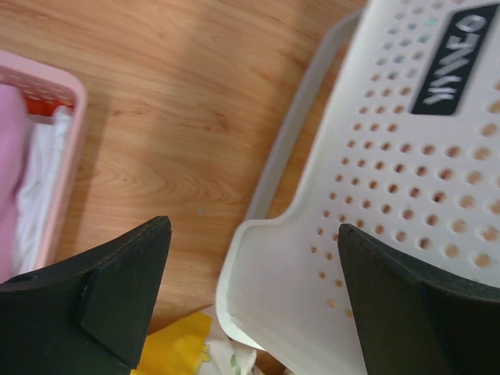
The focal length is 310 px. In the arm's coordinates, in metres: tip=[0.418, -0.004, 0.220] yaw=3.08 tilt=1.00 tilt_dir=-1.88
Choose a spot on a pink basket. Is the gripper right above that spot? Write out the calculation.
Pink basket: at (42, 82)
Spot straight below the gripper: (190, 218)
Offset right in the image ~ -0.128 m
Offset up in the image ~ 0.102 m
Image right, in the arm's axes = (cos(yaw), sin(yaw)) = (cos(3.08), sin(3.08)) = (-0.998, 0.062)
Image up, in the arm's axes = (-sin(yaw), cos(yaw)) = (-0.062, -0.998)
Move = offset right * image right + offset up * image up = -0.128 * (-0.998, 0.062) + 0.102 * (-0.062, -0.998) = (0.121, -0.110) m
New position = tip + move = (0.418, -0.004) + (0.121, -0.110) = (0.539, -0.114) m
Length of the move = sqrt(0.121**2 + (-0.110)**2) = 0.164 m
Lined up (within 0.02 m)? 0.164 >= 0.02, so no
